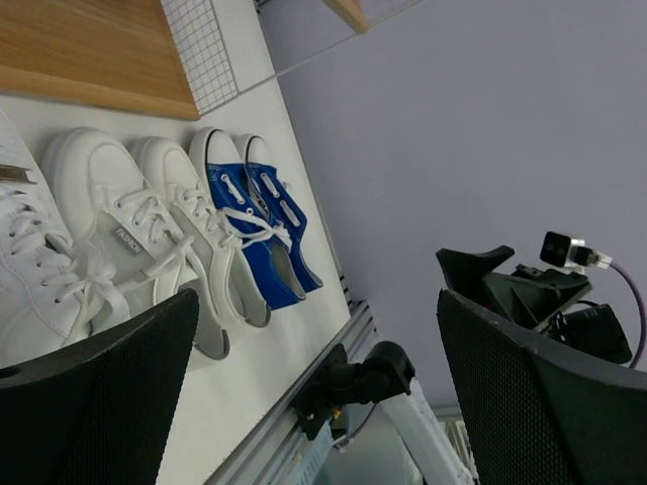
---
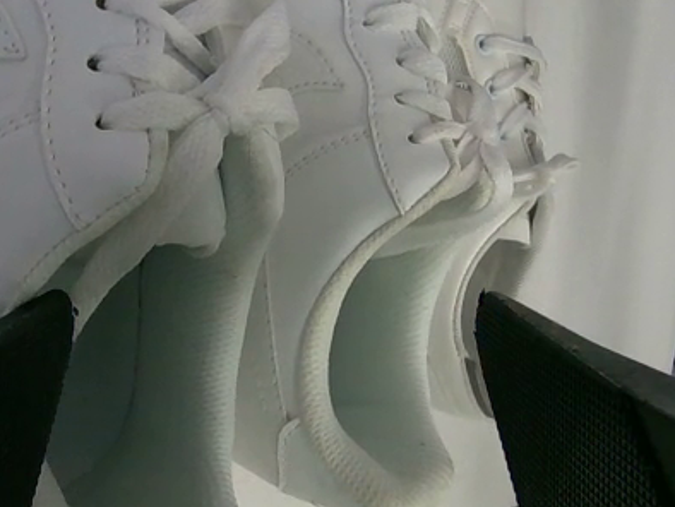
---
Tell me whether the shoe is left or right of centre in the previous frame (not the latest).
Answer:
left
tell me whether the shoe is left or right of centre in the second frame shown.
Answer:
left
